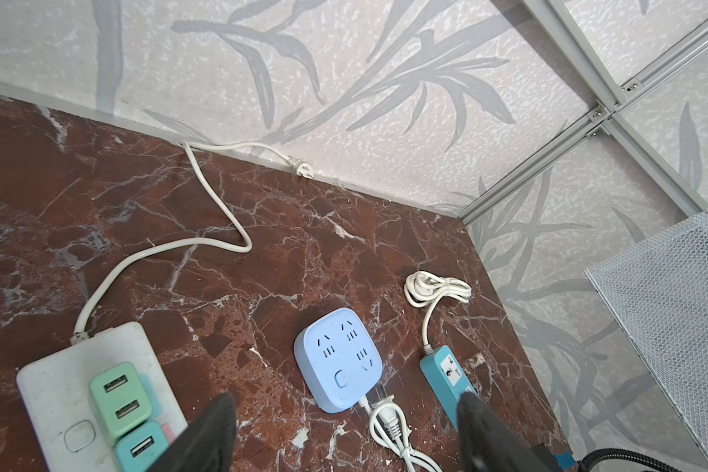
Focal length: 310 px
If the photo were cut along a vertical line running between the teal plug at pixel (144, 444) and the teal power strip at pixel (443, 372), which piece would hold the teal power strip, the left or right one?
right
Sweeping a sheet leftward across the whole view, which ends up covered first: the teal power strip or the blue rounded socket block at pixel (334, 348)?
the teal power strip
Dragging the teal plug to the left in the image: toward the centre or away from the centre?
away from the centre
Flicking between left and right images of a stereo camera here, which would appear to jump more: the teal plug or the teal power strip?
the teal plug
